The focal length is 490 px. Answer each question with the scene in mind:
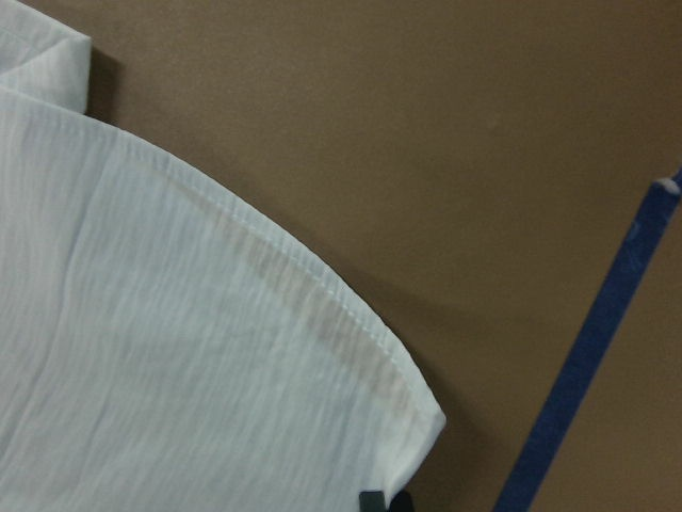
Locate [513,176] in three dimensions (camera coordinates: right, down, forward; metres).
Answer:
(0.058, -0.026, 0.167)

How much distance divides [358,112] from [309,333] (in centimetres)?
8.2

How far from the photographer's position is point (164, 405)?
187 millimetres

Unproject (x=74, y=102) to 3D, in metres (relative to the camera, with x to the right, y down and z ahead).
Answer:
(-0.108, -0.061, 0.197)

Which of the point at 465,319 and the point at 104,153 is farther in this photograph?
the point at 104,153

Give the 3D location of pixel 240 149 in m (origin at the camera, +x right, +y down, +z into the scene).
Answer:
(-0.039, -0.040, 0.187)

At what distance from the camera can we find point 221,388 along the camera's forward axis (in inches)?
7.18

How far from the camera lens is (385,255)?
0.175 metres

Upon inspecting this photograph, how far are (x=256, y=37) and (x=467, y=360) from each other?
0.466 ft

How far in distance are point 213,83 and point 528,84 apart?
0.116m

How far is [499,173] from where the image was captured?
168 millimetres

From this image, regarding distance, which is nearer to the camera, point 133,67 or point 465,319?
point 465,319

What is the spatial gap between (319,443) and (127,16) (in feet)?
0.598

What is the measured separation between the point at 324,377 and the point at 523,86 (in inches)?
4.77

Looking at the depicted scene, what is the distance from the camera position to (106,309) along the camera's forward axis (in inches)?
7.59

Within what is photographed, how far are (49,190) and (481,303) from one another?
174mm

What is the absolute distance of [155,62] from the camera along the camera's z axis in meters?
0.196

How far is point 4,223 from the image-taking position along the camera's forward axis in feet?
0.664

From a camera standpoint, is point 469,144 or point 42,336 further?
point 42,336

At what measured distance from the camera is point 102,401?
0.630 feet

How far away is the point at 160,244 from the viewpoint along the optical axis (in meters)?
0.190
